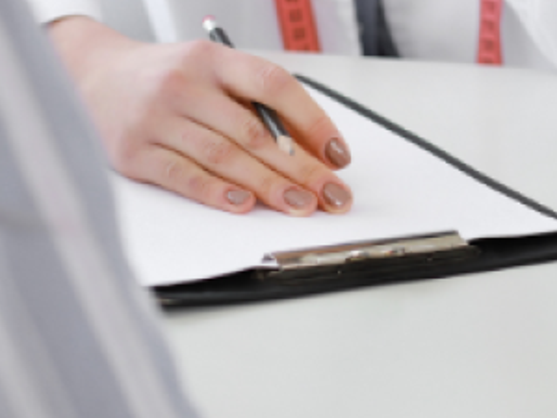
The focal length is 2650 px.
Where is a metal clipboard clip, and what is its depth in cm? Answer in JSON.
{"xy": [366, 257], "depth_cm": 130.5}
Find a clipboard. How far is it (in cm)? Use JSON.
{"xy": [383, 251], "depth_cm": 130.7}
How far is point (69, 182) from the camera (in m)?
0.876
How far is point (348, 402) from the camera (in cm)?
118.8
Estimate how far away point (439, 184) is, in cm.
139.6
